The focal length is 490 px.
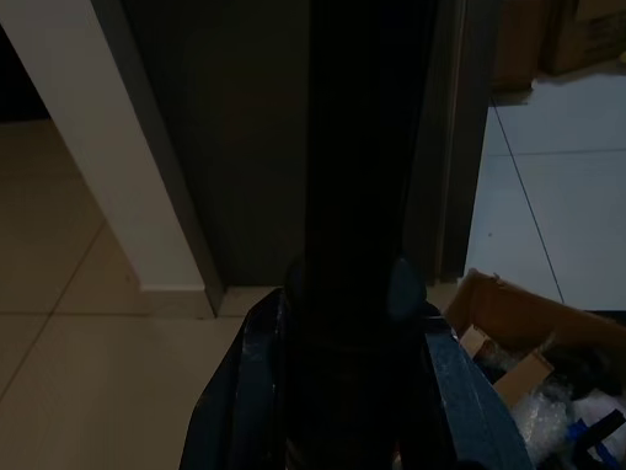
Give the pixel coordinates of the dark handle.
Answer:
(351, 258)

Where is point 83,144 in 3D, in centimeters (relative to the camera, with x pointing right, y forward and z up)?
(-35.4, 74.8, 13.9)

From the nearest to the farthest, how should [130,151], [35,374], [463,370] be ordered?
[463,370]
[130,151]
[35,374]

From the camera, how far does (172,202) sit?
2.690 feet

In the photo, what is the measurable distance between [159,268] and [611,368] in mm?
763

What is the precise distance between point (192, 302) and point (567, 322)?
0.66 m

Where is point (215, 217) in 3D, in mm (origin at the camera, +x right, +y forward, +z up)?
(-183, 920, 34)

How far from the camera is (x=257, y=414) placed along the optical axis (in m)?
0.07

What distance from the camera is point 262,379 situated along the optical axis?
2.80 inches

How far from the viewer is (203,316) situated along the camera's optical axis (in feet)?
3.28

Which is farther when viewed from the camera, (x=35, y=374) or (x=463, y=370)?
(x=35, y=374)

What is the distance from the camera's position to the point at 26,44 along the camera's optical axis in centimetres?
64.3

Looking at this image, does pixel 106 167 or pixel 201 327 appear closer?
pixel 106 167

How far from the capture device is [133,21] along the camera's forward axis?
0.69 meters

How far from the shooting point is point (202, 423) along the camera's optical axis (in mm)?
70

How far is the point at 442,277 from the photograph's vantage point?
975mm

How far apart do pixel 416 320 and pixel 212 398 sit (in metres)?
0.03

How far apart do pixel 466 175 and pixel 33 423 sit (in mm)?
883
